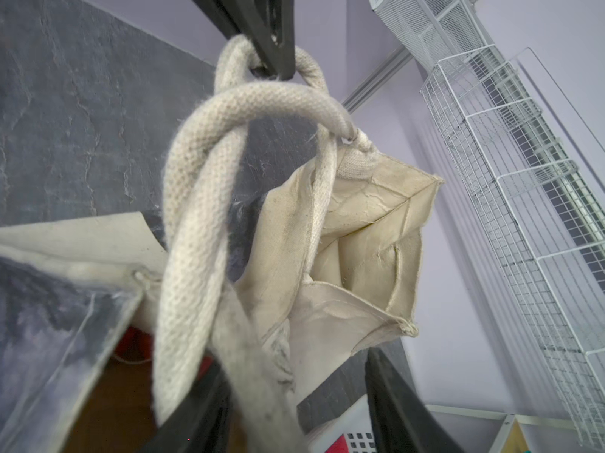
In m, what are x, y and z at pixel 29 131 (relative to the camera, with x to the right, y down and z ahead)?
(-0.316, -0.103, 0.286)

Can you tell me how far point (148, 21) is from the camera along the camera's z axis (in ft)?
1.50

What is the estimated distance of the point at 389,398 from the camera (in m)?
0.07

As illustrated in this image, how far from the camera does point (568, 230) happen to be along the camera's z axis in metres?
0.43

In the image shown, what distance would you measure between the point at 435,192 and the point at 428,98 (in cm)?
33.2

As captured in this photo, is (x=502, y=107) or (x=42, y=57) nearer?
(x=42, y=57)

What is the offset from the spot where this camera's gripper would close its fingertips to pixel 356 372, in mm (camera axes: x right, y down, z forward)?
(101, 203, 381)

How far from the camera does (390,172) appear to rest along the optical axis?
26.0 cm

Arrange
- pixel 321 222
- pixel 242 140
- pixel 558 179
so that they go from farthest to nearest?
pixel 558 179, pixel 321 222, pixel 242 140

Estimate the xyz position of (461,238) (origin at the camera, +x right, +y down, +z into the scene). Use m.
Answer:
(0.346, 0.023, 0.561)

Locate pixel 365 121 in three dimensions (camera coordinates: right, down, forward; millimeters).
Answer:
(186, -293, 751)

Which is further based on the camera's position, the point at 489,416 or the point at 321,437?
the point at 489,416

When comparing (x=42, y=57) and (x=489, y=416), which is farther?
(x=489, y=416)

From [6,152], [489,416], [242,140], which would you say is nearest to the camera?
[242,140]

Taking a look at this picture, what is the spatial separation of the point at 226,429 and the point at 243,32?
171 mm

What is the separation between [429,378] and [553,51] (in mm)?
649

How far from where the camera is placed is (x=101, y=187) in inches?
12.34

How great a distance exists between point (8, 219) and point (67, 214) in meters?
0.04

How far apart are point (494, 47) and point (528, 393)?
62.0 centimetres

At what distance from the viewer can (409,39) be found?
1.497ft

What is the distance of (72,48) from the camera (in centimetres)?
35.2

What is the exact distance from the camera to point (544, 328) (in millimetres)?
358

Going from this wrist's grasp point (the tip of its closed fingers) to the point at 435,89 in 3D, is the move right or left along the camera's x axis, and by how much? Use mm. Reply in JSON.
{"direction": "right", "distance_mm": 250}

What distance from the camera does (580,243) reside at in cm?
42.2

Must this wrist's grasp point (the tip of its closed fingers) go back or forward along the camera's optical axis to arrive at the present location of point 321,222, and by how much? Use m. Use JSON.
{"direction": "forward", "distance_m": 0.090}

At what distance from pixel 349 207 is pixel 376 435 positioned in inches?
8.73

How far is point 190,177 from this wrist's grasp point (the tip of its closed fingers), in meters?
0.07
